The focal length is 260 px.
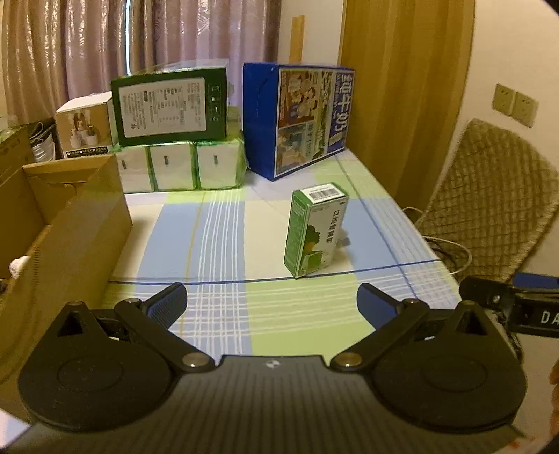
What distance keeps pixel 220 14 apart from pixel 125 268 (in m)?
1.350

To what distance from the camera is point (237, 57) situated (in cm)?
122.2

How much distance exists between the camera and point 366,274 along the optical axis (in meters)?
0.340

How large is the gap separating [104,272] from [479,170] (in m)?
0.939

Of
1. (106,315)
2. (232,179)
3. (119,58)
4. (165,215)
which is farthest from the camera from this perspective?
(119,58)

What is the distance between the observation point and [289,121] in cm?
46.9

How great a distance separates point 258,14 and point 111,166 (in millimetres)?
1274

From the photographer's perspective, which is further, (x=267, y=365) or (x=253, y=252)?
(x=253, y=252)

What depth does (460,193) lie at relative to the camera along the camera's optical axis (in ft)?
2.269

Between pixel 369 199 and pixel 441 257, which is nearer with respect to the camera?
pixel 369 199

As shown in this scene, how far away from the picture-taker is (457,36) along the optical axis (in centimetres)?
52.5

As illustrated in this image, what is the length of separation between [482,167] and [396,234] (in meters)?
0.502

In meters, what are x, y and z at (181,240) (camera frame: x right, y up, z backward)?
(-0.136, -0.028, -0.372)

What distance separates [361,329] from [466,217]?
662mm

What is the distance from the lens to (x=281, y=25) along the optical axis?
1055 millimetres

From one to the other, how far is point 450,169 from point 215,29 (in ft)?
4.154

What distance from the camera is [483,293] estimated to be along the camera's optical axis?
130 millimetres

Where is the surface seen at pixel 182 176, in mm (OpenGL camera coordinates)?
(-168, 83, -458)

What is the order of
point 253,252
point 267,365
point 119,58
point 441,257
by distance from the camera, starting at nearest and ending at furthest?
point 267,365
point 253,252
point 441,257
point 119,58

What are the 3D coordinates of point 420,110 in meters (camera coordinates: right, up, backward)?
(0.474, 0.356, -0.689)

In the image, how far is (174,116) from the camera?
1.287 ft

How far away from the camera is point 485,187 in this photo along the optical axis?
59.0 cm

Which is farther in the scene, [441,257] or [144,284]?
[441,257]
